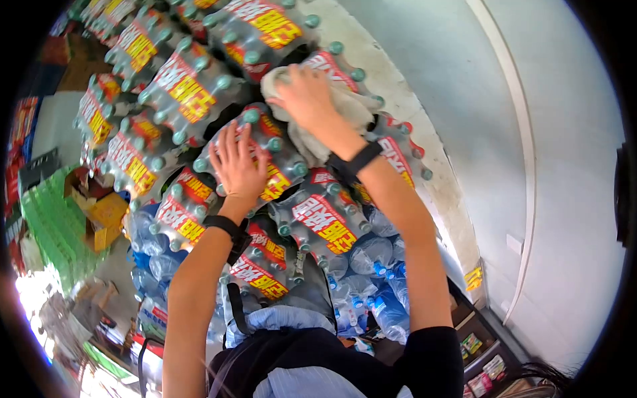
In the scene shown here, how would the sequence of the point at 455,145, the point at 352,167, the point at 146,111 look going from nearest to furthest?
1. the point at 352,167
2. the point at 146,111
3. the point at 455,145

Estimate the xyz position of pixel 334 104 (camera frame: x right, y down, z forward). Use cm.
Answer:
(2.6, -15.0, 30.3)

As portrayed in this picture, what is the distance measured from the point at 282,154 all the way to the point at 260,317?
13.47 inches

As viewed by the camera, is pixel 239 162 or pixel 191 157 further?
pixel 191 157

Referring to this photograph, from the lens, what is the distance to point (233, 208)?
325 millimetres

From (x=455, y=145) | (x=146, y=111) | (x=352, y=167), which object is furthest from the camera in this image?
(x=455, y=145)

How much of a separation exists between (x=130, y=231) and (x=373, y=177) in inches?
43.88

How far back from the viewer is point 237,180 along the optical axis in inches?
13.43

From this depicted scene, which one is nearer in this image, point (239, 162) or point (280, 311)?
point (239, 162)

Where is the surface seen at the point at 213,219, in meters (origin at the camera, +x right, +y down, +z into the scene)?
(-0.167, 0.034, 0.296)

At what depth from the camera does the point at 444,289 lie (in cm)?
21.1

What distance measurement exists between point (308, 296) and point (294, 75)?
0.527 m

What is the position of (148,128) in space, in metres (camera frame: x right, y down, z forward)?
(-0.380, -0.157, 0.322)

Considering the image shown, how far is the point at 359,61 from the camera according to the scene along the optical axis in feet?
1.605

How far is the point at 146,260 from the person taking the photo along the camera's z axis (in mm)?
826

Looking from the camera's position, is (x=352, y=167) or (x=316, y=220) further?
(x=316, y=220)

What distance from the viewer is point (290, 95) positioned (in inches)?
10.87

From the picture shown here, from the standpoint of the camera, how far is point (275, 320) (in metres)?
0.379

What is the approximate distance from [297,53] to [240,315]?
0.581 meters

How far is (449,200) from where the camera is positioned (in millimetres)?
732

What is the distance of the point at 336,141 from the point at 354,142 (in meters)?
0.025

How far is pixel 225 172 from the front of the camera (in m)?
0.335

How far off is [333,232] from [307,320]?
0.680 feet
